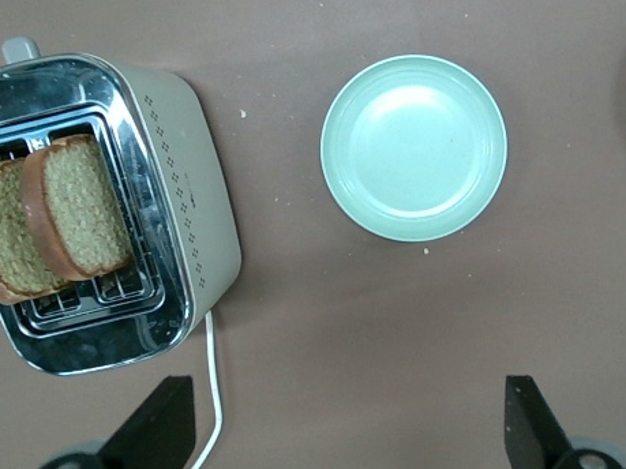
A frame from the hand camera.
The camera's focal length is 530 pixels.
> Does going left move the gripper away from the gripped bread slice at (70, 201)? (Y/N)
N.
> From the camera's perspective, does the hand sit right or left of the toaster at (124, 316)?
right
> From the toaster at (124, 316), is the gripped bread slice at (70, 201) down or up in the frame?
up
